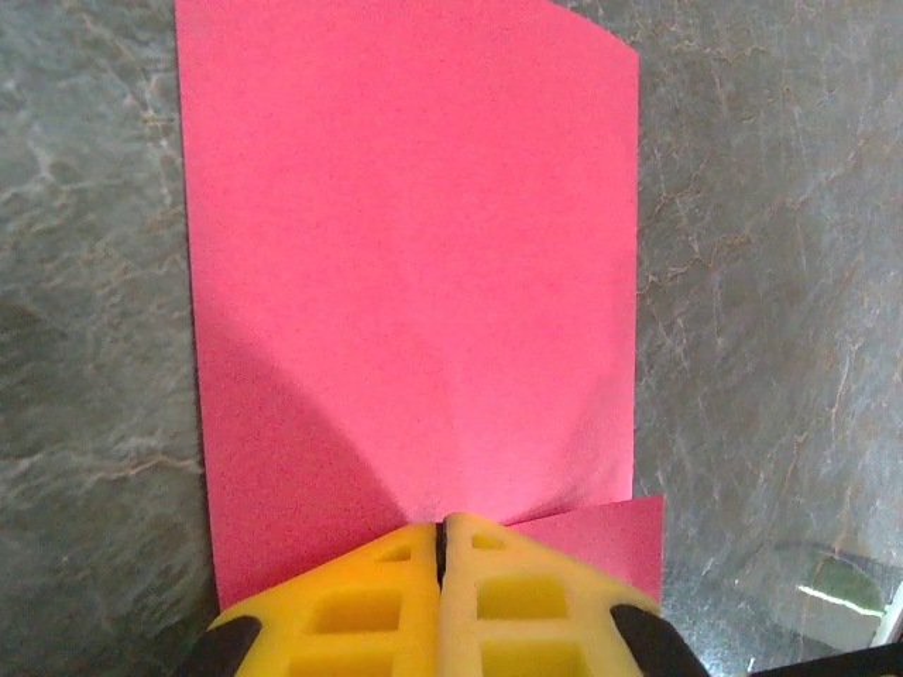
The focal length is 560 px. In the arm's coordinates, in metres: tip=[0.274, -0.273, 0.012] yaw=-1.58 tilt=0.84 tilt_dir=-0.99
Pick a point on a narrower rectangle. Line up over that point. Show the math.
Narrower rectangle: at (411, 255)
Spot straight below the gripper: (439, 539)
Error right in the image ≈ -0.006 m
Error up in the image ≈ 0.048 m
Image right, in the arm's axes = (cos(yaw), sin(yaw)) = (cos(-1.58), sin(-1.58)) = (-0.009, -1.000)
Image up, in the arm's axes = (-sin(yaw), cos(yaw)) = (1.000, -0.009)
Move = error right × image right + error up × image up = -0.006 × (-0.009, -1.000) + 0.048 × (1.000, -0.009) = (0.048, 0.006) m
Goal = tip + move = (0.274, -0.273) + (0.048, 0.006) = (0.322, -0.267) m
Length of the move = √(0.048² + 0.006²) = 0.048 m
Lined up to begin with (within 0.02 m)? 0.048 ≥ 0.02, so no
